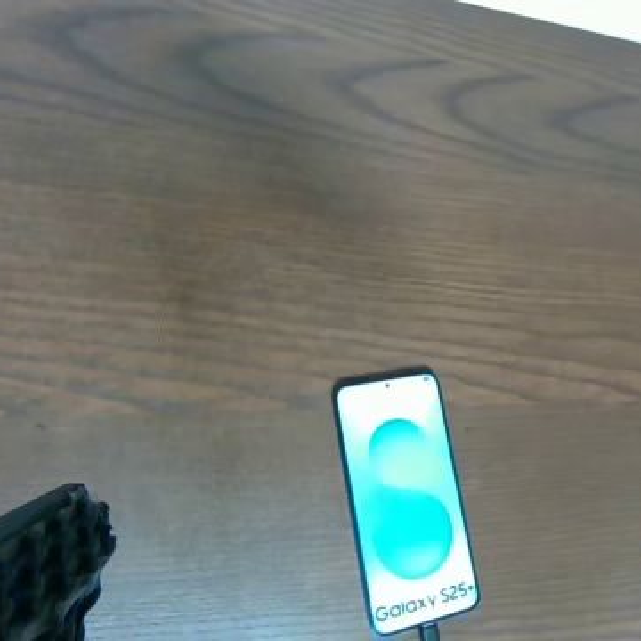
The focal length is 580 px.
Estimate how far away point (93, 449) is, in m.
0.33
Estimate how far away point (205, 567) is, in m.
0.34
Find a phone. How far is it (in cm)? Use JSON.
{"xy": [408, 515], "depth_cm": 37.4}
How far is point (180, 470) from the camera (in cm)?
34.4
